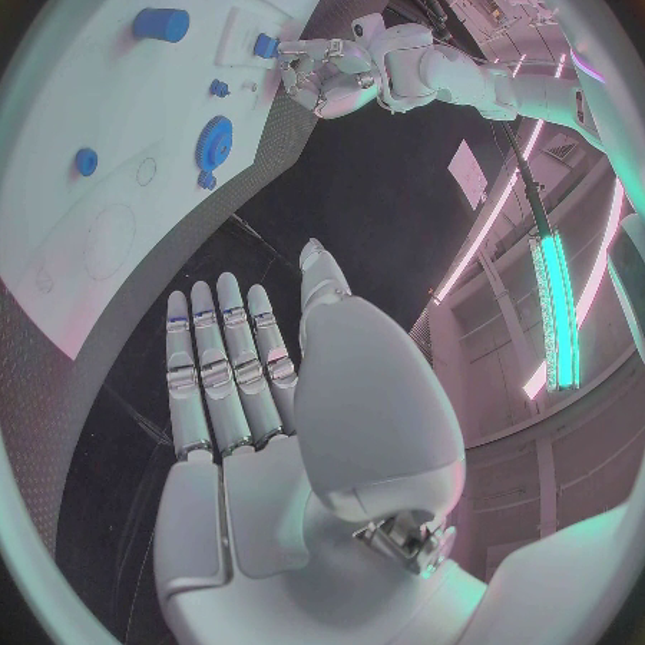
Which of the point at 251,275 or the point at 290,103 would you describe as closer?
the point at 290,103

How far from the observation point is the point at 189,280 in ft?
2.34

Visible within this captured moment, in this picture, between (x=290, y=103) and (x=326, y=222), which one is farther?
(x=326, y=222)

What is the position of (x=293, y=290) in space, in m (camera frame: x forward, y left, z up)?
(1.061, 0.163, 0.144)

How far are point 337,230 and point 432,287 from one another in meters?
0.69

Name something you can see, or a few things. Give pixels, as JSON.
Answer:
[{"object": "bright teal light strip", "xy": [558, 281]}]

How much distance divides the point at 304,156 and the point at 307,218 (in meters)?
0.27

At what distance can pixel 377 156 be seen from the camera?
33.39 inches

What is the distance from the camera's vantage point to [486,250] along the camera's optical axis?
228.1 centimetres

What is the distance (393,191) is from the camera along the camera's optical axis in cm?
91.8

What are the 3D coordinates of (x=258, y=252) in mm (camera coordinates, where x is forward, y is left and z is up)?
(985, 344, 300)

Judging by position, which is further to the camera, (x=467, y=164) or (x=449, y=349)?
(x=449, y=349)

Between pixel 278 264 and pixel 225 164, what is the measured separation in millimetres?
810

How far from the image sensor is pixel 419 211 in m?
0.95

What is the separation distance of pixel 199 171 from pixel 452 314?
3320 mm

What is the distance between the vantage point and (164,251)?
0.21m

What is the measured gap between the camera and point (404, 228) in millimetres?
999

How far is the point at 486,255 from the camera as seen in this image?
6.768 feet
